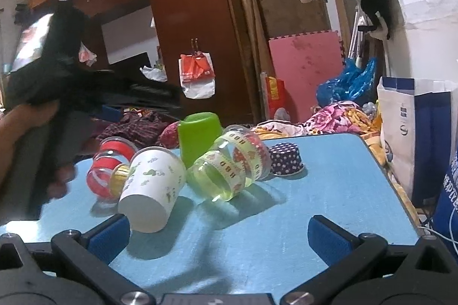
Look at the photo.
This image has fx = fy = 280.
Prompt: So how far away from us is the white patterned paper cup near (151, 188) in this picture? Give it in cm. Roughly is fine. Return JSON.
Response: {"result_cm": 26}

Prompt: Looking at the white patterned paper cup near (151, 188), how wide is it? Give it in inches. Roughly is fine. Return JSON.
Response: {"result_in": 2}

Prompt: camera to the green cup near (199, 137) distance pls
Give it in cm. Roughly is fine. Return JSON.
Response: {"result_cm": 36}

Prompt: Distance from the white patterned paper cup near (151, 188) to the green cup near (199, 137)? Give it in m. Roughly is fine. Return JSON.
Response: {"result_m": 0.12}

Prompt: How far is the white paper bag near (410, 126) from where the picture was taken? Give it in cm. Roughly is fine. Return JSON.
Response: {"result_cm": 60}

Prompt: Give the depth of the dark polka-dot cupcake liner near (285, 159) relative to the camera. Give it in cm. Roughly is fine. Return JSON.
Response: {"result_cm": 34}

